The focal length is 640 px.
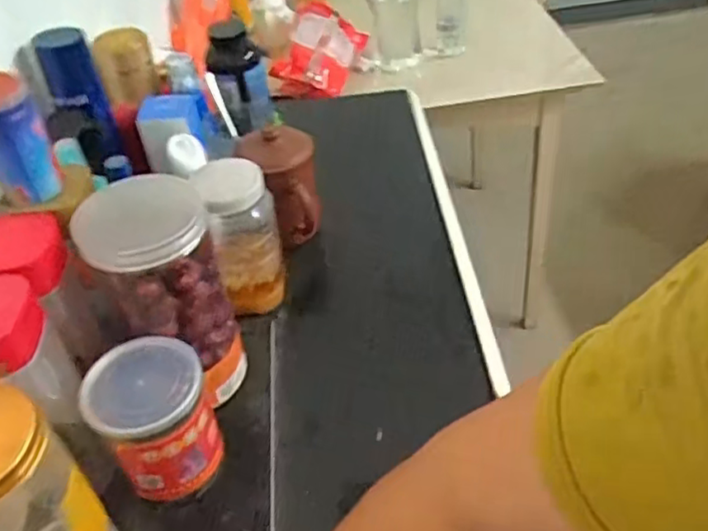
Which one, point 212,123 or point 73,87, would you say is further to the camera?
point 212,123

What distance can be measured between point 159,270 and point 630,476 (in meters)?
0.367

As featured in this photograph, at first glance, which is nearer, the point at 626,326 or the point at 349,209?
the point at 626,326

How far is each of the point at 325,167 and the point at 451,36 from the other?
53.3 cm

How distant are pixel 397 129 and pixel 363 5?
91.3 cm

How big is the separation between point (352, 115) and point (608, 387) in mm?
868

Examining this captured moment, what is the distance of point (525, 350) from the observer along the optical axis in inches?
67.77

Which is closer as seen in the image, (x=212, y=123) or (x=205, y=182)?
(x=205, y=182)

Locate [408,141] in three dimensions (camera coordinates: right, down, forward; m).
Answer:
(0.093, -0.211, 1.094)

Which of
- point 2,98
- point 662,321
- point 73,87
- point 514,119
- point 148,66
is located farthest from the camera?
point 514,119

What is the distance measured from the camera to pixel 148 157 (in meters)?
0.724

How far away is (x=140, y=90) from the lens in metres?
0.831

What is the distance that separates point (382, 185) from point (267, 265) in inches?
20.93

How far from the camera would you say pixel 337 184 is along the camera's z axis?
1.164 m

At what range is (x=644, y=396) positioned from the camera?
0.746 feet

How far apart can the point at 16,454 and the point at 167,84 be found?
57.8 cm

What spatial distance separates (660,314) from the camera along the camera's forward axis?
0.239m

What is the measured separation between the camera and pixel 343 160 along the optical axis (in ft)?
3.678

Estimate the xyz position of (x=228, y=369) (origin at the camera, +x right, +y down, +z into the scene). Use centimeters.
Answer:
(-12.0, 10.0, 61.6)

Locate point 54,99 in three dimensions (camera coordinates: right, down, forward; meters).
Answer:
(-0.297, -0.165, 0.637)

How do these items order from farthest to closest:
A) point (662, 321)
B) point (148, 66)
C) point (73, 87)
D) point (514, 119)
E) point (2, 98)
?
1. point (514, 119)
2. point (148, 66)
3. point (73, 87)
4. point (2, 98)
5. point (662, 321)

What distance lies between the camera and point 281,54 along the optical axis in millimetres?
1531

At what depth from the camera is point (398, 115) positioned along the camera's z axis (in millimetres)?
1051
